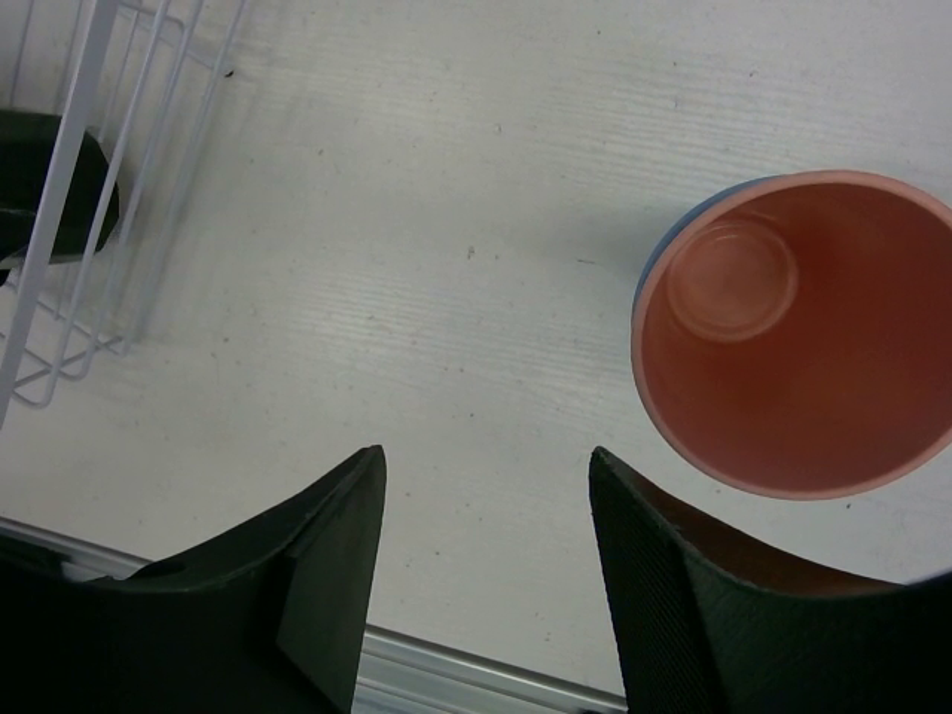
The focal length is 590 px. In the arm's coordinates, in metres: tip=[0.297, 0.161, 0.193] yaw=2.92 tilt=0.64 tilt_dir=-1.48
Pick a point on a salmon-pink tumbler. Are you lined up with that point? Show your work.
Salmon-pink tumbler: pixel (792, 323)
Where the gripper would land if lowered vertically: (559, 312)
Offset right in the image: about 0.107 m
Offset up in the image: about 0.008 m
Image right, in the arm's axes = (cos(yaw), sin(yaw)) = (cos(2.92), sin(2.92)) = (-0.976, 0.220)
Image up, in the arm's axes = (-sin(yaw), cos(yaw)) = (-0.220, -0.976)
Move = offset right * image right + offset up * image up = 0.107 * (-0.976, 0.220) + 0.008 * (-0.220, -0.976) = (-0.106, 0.016) m
Target = tip + move = (0.297, 0.161) + (-0.106, 0.016) = (0.191, 0.177) m
Distance to move = sqrt((-0.106)^2 + 0.016^2) = 0.107 m
Lined up (within 0.02 m)? 0.107 >= 0.02, so no
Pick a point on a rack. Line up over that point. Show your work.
Rack: pixel (130, 70)
Where the gripper would land if lowered vertically: (559, 312)
Offset right in the image: about -0.251 m
Offset up in the image: about 0.132 m
Image right, in the arm's axes = (cos(yaw), sin(yaw)) = (cos(2.92), sin(2.92)) = (-0.976, 0.220)
Image up, in the arm's axes = (-sin(yaw), cos(yaw)) = (-0.220, -0.976)
Move = offset right * image right + offset up * image up = -0.251 * (-0.976, 0.220) + 0.132 * (-0.220, -0.976) = (0.216, -0.184) m
Target = tip + move = (0.297, 0.161) + (0.216, -0.184) = (0.513, -0.023) m
Distance to move = sqrt(0.216^2 + (-0.184)^2) = 0.284 m
Lined up before moving (within 0.02 m)? 0.284 >= 0.02, so no
